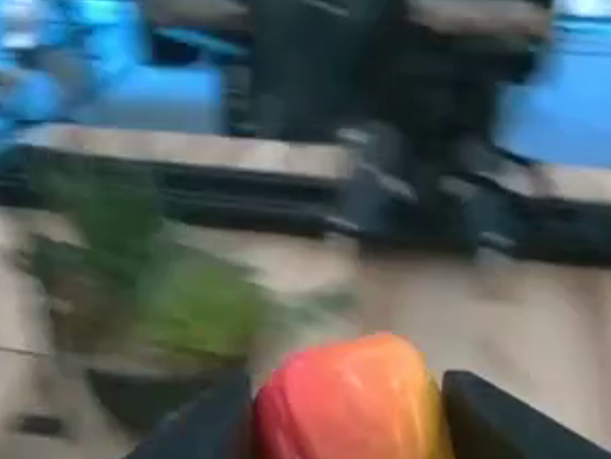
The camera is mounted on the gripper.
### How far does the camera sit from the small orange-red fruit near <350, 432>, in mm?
86

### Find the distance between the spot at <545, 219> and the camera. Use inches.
20

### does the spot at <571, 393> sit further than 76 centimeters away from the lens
no

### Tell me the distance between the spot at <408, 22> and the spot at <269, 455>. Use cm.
22

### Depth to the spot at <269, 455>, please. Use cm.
9

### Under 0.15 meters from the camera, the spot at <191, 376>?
no

